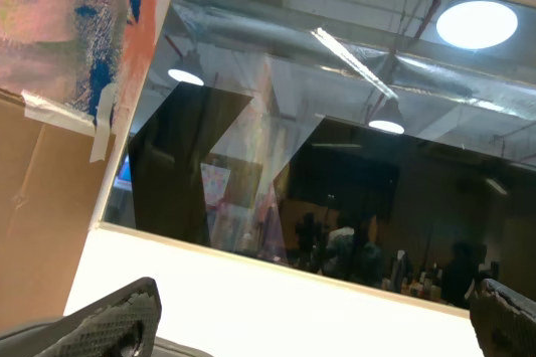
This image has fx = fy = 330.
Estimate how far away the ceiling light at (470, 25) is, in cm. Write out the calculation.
Physical size ≈ 23.4 cm
Endpoints: (436, 25), (517, 25)
Size in the image = 517 − 436 = 81 px
Distance from the camera = focal length × physical size / size in the image = 330 × 23.4 / 81 = 95.3 cm
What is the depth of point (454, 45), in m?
0.925
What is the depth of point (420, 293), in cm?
87.4
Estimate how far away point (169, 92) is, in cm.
90.2
